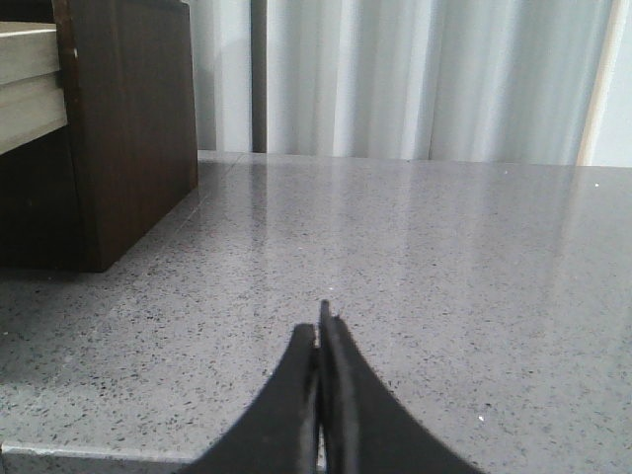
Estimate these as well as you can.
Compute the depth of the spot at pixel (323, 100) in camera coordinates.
Looks like 77.1 cm.
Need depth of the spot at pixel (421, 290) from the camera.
The spot at pixel (421, 290) sits about 37.0 cm away.
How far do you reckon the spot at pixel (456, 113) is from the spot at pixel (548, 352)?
roughly 54.5 cm
